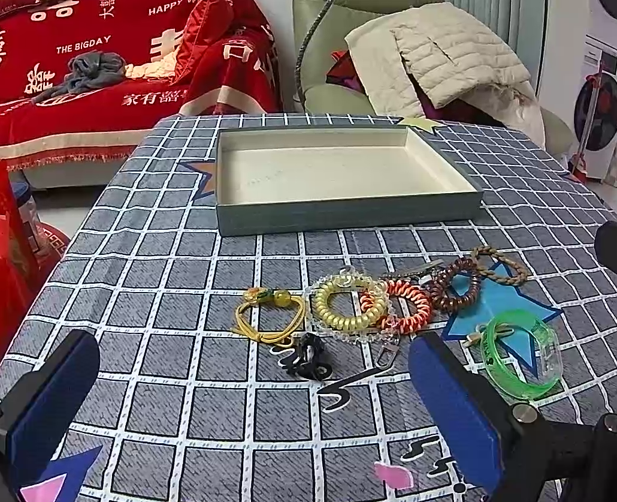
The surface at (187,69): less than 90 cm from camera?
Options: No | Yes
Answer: No
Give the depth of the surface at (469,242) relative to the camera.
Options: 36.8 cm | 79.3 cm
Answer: 36.8 cm
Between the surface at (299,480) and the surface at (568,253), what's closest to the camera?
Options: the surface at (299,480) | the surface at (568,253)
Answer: the surface at (299,480)
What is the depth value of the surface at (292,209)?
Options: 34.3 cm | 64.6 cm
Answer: 34.3 cm
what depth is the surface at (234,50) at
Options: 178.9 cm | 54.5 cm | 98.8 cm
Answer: 98.8 cm
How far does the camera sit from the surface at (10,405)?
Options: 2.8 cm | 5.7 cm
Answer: 5.7 cm
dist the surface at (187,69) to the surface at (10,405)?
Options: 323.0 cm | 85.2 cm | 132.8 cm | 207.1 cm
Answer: 132.8 cm
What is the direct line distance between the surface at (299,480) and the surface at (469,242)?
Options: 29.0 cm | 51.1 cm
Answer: 29.0 cm
